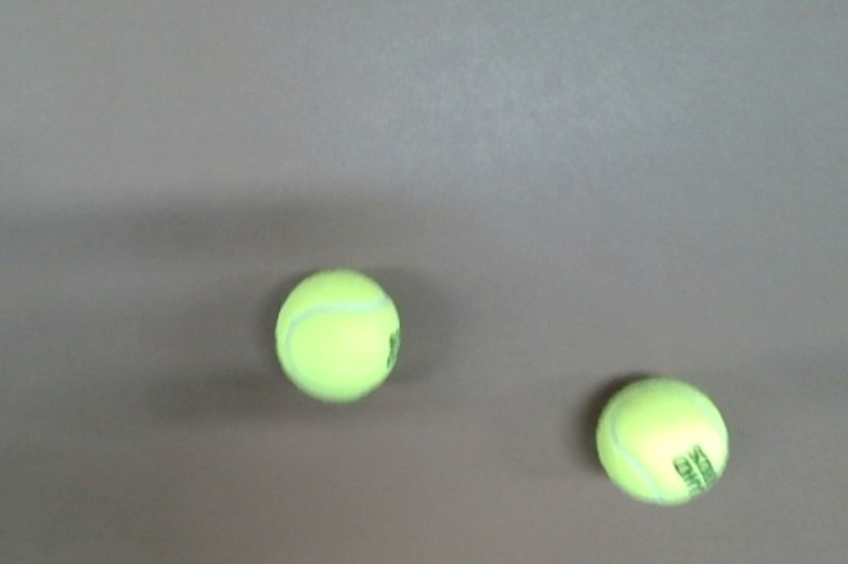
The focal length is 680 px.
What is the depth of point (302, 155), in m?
0.37
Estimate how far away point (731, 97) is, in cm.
35.2
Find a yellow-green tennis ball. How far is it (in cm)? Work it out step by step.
Pixel: (661, 431)
Edges: (633, 383), (690, 497)
Span in the image = √((690 - 633)² + (497 - 383)²) = 127 px
Real span ≈ 6.7 cm
Distance from the camera = focal length · real span / span in the image = 680 · 6.7 / 127 = 35.9 cm
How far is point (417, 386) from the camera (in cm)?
40.7
